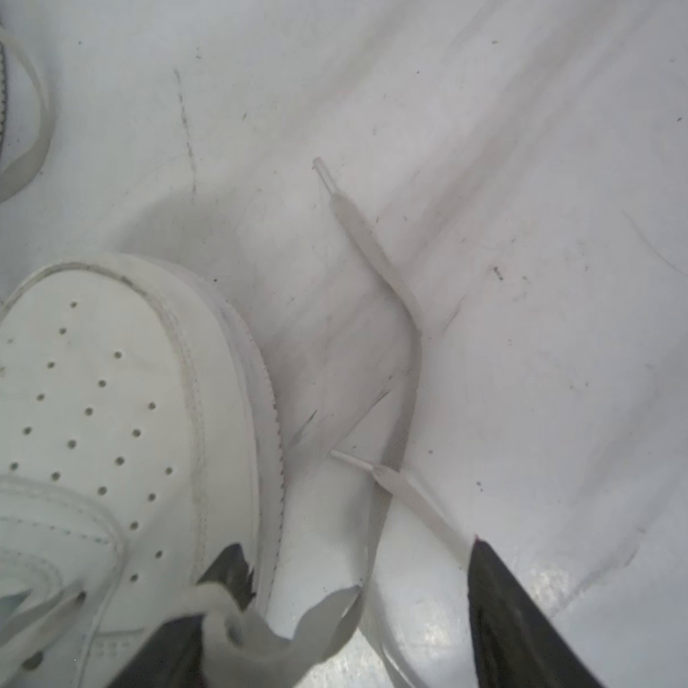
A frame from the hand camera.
**Question:** Is the white sneaker @ column 104, row 466 left or right of the gripper, and by how much in centimetres? No need to be exact. Count right as positive.
**Answer:** -7

